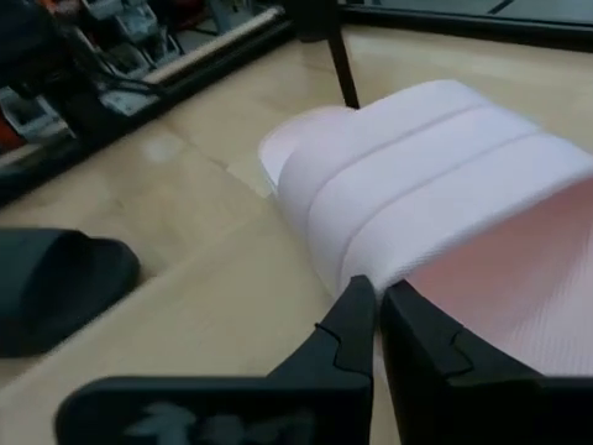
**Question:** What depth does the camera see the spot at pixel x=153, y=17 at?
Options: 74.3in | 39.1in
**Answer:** 74.3in

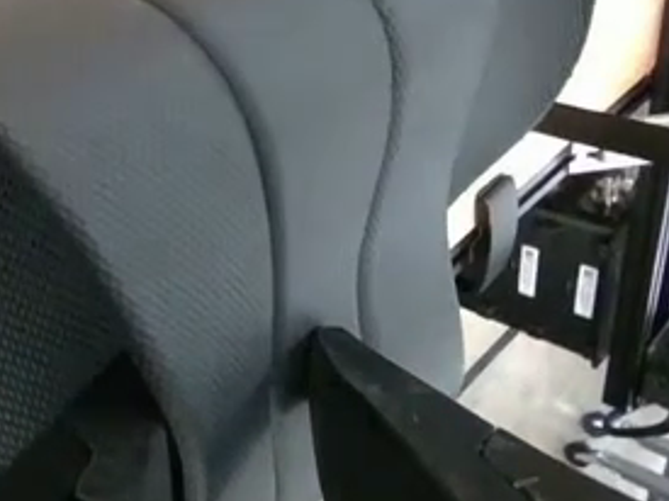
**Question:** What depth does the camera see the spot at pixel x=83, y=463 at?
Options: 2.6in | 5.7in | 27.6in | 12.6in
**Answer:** 2.6in

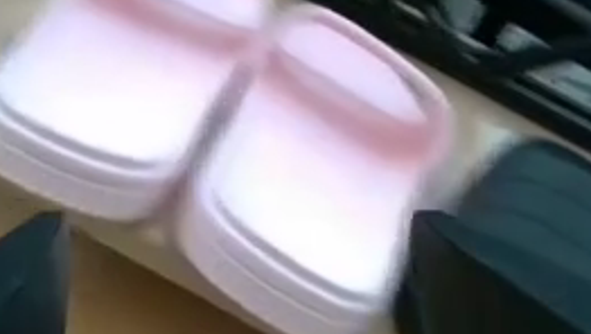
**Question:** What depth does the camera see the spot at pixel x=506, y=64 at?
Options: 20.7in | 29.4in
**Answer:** 29.4in

